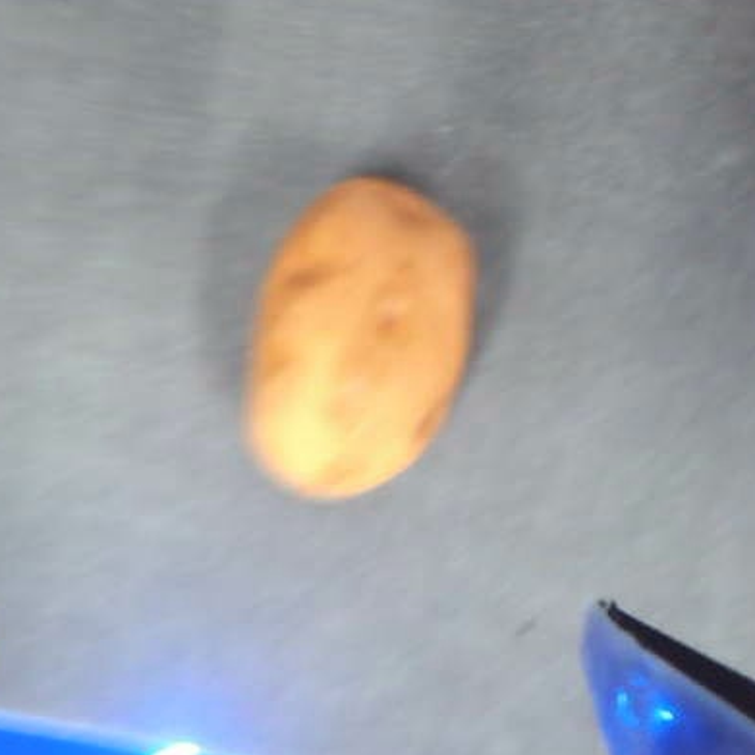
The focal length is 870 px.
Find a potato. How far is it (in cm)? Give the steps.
Pixel: (360, 335)
Endpoints: (342, 498), (382, 178)
Size in the image = √((382 − 342)² + (498 − 178)²) = 322 px
Real size ≈ 9.7 cm
Distance from the camera = focal length × real size ÷ size in the image = 870 × 9.7 ÷ 322 = 26.2 cm
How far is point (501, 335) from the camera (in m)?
0.295
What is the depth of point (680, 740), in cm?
8.5
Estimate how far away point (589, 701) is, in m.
0.299
